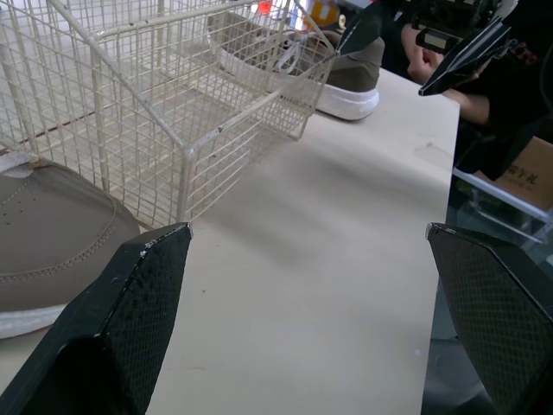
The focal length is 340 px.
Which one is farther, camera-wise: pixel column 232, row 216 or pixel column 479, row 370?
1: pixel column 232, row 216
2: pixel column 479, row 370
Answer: 1
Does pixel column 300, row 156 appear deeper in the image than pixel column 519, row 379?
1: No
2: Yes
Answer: 2
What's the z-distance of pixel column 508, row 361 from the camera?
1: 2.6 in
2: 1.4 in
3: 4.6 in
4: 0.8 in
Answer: 1
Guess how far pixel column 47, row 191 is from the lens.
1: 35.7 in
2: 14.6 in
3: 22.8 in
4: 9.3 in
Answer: 4
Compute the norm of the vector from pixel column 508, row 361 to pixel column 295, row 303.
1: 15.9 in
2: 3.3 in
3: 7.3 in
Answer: 3
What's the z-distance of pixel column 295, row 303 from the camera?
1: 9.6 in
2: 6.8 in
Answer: 1
